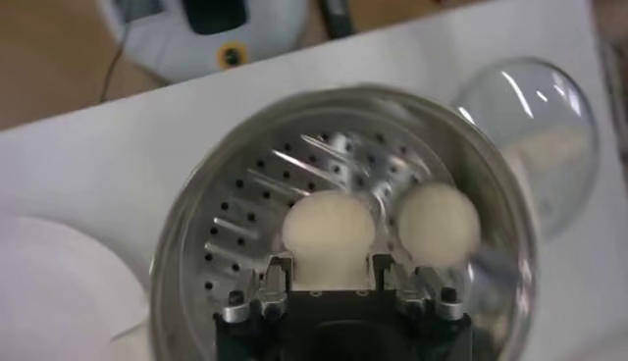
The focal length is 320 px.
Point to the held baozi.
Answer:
(329, 228)

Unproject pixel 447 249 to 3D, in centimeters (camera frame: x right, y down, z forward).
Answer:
(11.8, 5.7, 29.0)

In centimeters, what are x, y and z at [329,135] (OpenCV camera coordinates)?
(1.1, -4.6, 29.3)

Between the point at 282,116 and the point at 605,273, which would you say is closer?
the point at 282,116

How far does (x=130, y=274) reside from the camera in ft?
1.27

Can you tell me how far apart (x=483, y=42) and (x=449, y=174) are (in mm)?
311

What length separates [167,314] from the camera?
0.734ft

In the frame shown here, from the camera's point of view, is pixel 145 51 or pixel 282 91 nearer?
pixel 282 91

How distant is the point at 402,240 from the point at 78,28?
124.1 cm

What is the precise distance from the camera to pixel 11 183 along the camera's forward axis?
1.201 ft

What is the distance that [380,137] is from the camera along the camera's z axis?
0.996 feet

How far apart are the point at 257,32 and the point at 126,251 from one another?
0.73 meters

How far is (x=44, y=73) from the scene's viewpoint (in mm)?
1009

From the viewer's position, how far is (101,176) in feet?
1.27

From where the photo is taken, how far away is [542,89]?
0.52 meters

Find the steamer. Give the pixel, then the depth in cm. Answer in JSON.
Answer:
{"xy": [176, 260], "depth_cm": 24.0}

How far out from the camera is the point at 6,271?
36.6 cm

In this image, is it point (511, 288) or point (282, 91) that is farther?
point (282, 91)

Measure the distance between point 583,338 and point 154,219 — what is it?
722 millimetres
